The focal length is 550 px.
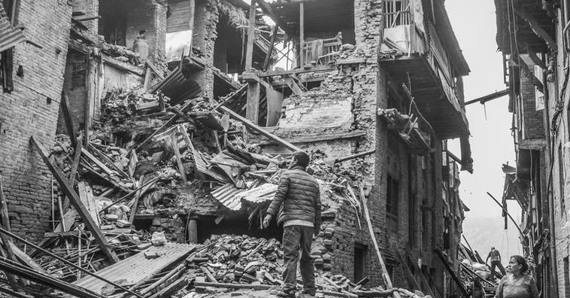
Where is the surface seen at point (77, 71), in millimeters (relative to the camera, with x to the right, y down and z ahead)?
(-7013, -2592, 18820)

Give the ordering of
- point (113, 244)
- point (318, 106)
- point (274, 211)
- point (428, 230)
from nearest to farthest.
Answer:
point (274, 211), point (113, 244), point (318, 106), point (428, 230)

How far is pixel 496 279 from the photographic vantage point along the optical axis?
85.1ft

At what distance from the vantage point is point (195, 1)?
2509 cm

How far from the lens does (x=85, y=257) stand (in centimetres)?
1102

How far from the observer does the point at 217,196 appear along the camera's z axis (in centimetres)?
1276

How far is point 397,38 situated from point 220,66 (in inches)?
522

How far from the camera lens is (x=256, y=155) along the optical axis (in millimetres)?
15111

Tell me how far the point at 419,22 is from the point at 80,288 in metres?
16.1

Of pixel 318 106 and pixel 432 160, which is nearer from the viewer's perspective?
pixel 318 106

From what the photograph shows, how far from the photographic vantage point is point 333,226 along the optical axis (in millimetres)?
12602

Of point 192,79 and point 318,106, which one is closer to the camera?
point 318,106

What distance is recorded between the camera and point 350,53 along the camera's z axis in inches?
686

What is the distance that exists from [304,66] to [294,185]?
1036cm

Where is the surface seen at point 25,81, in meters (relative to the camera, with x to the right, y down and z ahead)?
(-6.37, -1.64, 13.71)

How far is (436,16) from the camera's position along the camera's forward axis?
2091 centimetres

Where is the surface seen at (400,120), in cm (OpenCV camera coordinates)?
(356, -89, 1682)

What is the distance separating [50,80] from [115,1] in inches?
441

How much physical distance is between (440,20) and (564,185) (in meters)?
12.4

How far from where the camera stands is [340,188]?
552 inches

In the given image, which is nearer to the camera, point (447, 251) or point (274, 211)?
point (274, 211)

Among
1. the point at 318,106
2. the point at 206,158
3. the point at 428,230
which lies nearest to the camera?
the point at 206,158

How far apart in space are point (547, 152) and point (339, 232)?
583 centimetres
